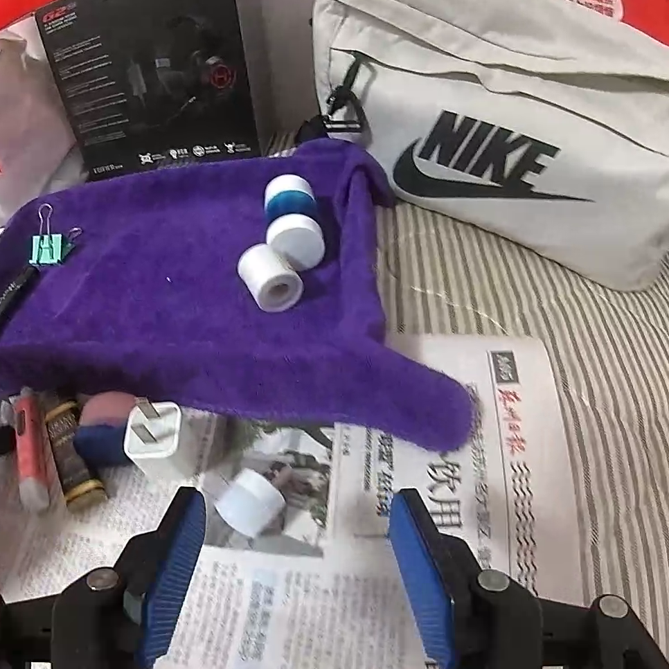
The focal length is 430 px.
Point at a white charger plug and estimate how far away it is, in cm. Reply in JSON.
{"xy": [154, 438], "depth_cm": 18.1}
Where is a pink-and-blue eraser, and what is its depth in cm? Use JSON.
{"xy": [101, 427], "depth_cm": 19.3}
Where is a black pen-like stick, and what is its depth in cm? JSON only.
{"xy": [1, 303], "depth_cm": 28.2}
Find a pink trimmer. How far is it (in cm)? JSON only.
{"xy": [30, 451], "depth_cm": 19.9}
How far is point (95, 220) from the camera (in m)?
0.345
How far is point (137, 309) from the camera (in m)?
0.266
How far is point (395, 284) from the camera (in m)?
0.262
